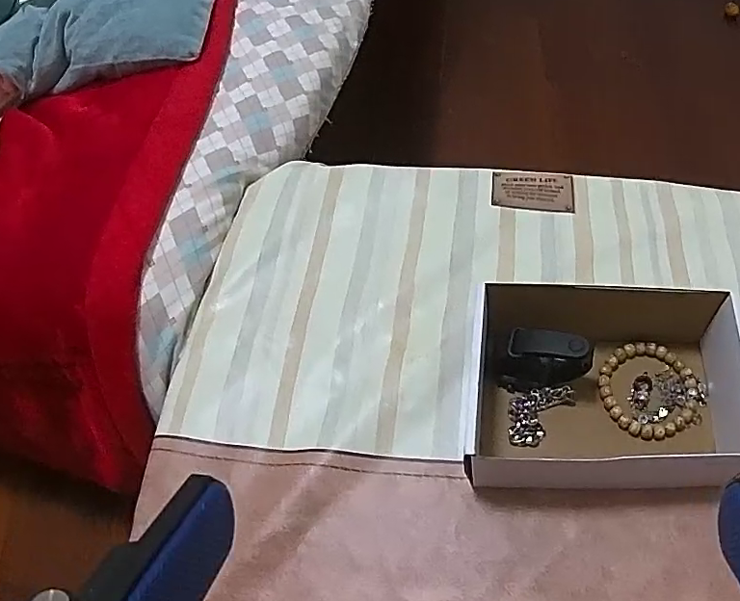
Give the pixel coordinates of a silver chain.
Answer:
[533, 411]

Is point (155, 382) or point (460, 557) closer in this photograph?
point (460, 557)

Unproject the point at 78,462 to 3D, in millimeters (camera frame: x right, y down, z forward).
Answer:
(-361, 191, 638)

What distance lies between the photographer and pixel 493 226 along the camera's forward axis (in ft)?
1.633

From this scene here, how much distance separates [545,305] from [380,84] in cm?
111.6

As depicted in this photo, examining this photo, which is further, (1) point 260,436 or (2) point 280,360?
(2) point 280,360

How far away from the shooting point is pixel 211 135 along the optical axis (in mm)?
590

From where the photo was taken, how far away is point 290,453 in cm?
41.7

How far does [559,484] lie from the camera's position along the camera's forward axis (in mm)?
357

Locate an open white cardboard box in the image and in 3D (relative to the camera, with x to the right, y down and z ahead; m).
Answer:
[613, 467], at (0.142, 0.100, 0.319)

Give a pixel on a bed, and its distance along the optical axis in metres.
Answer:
[35, 116], 0.655 metres

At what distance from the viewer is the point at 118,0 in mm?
642

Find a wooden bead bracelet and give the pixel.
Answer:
[622, 395]

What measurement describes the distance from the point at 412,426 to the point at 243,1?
2.075 ft

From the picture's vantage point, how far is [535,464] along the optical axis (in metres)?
0.321

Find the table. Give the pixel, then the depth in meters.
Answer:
[372,327], 0.464 meters

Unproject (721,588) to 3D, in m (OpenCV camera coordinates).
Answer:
(0.224, 0.194, 0.306)

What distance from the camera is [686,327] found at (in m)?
0.388

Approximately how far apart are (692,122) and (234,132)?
42.07 inches

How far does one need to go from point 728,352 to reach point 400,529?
0.254 m

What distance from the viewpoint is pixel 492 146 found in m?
1.202

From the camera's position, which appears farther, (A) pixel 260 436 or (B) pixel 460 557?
(A) pixel 260 436
